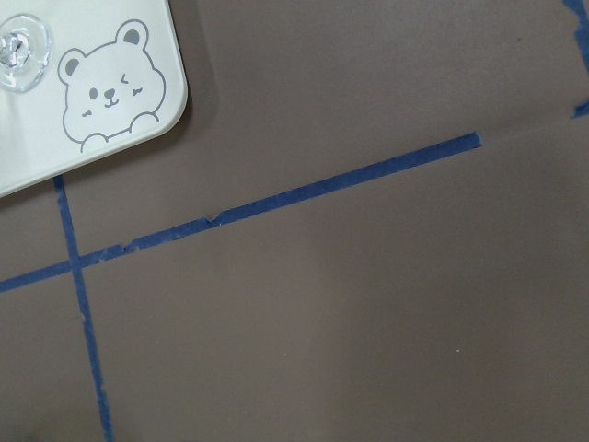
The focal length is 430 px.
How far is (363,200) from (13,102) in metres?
0.327

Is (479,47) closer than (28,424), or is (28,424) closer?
(479,47)

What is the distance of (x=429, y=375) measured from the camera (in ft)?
0.893

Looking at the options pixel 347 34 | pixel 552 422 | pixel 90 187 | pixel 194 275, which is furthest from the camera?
pixel 90 187

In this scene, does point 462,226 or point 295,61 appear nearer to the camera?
point 462,226

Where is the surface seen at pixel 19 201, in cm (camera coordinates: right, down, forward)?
(-24.6, -1.6, 37.8)

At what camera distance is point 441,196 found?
27.4 cm

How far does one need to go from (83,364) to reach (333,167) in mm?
262

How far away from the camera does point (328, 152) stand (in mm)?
297

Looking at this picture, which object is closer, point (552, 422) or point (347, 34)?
point (552, 422)

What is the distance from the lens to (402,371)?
277 mm

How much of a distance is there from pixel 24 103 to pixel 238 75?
20.8 cm

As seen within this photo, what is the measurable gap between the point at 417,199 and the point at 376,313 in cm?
8.0

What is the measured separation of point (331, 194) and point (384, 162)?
41 millimetres

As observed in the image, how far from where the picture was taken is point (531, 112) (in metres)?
0.259

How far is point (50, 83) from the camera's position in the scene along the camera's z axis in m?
0.370

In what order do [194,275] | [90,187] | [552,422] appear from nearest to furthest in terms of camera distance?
[552,422] < [194,275] < [90,187]

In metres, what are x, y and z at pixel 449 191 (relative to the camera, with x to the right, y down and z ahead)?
(0.098, -0.018, 0.272)

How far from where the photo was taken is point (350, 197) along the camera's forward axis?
0.291 m

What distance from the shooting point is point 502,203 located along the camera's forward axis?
0.862 feet

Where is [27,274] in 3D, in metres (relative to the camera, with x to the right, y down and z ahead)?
(-0.236, 0.048, 0.373)

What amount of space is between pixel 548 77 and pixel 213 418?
0.322 metres

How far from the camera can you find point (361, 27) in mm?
293
